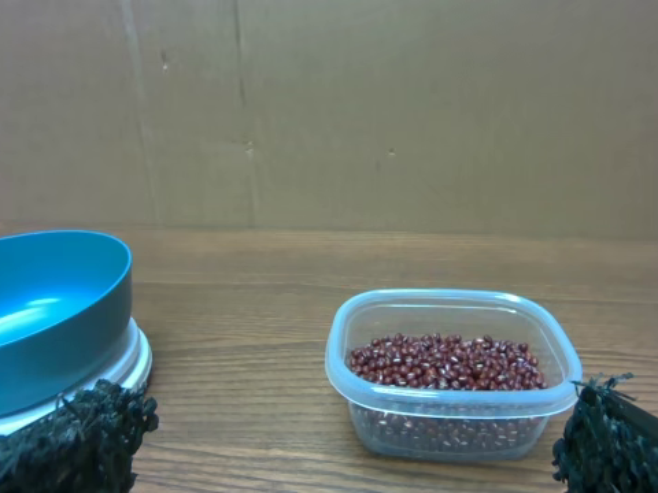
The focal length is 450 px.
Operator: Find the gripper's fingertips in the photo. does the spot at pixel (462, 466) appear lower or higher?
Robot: In the photo, the spot at pixel (462, 466) appears lower than the gripper's fingertips.
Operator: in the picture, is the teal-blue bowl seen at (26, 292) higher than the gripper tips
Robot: Yes.
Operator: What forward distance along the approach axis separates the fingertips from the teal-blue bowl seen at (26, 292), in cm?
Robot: It's 24.7 cm.
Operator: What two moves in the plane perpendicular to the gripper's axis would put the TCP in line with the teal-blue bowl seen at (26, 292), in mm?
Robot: Move the gripper 282 mm to the left and 120 mm down.
